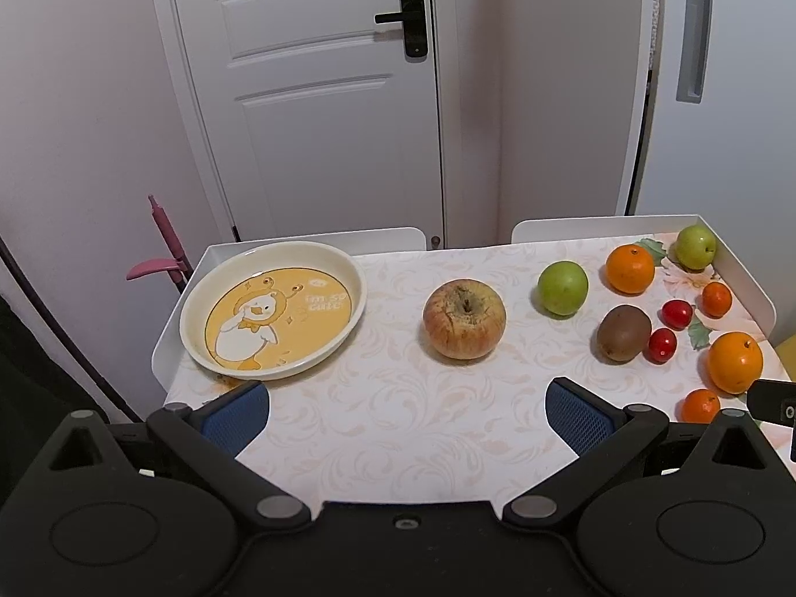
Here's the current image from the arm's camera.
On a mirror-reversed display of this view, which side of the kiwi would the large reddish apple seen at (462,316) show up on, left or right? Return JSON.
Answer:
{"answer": "right"}
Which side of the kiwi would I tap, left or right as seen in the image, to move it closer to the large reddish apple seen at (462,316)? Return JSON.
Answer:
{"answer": "right"}
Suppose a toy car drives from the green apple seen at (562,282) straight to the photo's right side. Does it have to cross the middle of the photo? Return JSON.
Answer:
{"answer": "no"}
